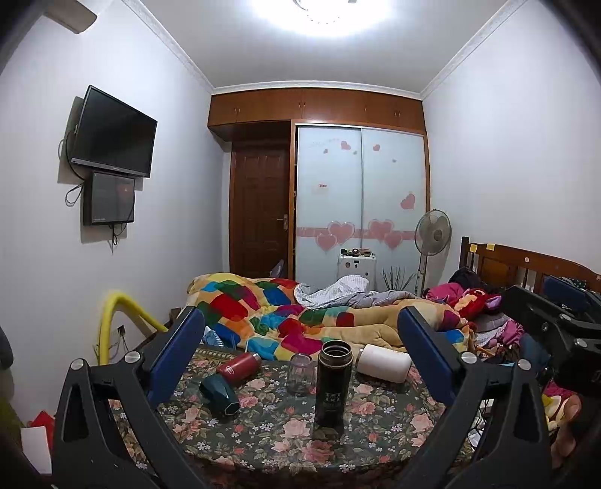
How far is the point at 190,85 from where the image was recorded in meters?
1.741

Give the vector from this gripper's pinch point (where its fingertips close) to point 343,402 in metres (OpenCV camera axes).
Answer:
(0.081, 0.271, 0.228)

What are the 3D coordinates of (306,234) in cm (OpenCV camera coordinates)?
(5.8, -8.3, 244.6)

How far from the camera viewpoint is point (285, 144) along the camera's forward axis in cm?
293.0

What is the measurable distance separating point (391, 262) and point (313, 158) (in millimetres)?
1402

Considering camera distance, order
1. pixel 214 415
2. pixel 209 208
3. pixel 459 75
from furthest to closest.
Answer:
pixel 209 208 → pixel 459 75 → pixel 214 415

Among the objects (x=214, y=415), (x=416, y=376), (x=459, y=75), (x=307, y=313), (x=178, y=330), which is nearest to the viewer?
(x=178, y=330)

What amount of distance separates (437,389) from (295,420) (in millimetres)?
459

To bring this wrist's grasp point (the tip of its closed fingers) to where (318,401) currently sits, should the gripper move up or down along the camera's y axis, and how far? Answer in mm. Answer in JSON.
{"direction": "down", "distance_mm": 271}

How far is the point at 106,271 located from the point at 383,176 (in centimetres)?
259.6

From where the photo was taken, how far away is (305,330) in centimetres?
95.6

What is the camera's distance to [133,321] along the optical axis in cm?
123.4

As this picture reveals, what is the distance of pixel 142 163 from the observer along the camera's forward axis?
4.059ft

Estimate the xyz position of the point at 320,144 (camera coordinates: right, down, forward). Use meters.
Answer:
(0.206, -1.054, 2.337)

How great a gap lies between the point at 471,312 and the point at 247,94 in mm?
2935

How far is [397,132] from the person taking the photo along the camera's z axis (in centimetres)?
225.4

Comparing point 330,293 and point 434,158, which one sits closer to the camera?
point 330,293

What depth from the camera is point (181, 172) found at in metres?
1.918

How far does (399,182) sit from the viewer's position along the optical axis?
2314mm

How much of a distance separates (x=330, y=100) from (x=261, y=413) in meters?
2.724

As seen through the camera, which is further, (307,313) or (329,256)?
(329,256)

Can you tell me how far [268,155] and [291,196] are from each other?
3.261 feet

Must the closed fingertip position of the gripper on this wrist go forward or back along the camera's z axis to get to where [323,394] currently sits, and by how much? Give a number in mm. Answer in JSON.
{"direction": "forward", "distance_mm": 221}

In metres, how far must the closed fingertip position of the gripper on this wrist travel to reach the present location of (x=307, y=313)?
1.009

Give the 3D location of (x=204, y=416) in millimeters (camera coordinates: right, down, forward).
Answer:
(-215, 385, 370)

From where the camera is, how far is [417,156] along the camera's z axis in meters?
2.267

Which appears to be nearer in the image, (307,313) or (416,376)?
(416,376)
